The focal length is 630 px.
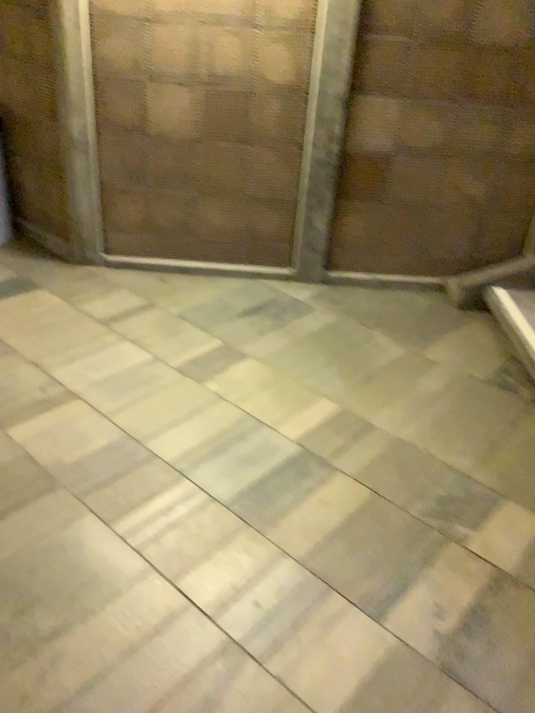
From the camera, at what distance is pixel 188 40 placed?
2818 mm

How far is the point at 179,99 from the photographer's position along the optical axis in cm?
295

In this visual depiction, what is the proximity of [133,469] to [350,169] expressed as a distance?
1.87 m

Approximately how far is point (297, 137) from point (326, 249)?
60 cm

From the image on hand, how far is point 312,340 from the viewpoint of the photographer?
2.89m

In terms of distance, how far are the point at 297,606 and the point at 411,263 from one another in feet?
7.09

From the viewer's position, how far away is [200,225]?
329cm

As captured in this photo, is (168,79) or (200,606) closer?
(200,606)

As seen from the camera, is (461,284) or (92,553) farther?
(461,284)

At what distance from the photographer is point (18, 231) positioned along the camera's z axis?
3633 millimetres

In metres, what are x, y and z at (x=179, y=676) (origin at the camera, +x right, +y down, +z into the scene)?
(-0.21, 0.75, 1.48)

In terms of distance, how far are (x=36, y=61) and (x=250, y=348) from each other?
180 cm

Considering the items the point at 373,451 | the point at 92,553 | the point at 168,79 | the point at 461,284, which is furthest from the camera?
the point at 461,284

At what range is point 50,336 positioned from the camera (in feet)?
9.00

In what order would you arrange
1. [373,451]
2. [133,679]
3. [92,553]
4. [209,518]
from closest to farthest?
1. [133,679]
2. [92,553]
3. [209,518]
4. [373,451]

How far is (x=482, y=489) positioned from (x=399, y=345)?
0.93m

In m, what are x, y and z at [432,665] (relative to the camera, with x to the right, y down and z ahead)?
(0.41, 0.76, 1.56)

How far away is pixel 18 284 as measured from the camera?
3.18 metres

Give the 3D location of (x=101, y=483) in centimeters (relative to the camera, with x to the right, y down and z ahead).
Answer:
(-53, 41, 200)

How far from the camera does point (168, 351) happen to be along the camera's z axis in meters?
2.72

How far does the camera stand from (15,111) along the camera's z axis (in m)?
3.32

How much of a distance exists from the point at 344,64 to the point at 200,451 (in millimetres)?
1879

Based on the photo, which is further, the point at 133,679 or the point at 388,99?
the point at 388,99
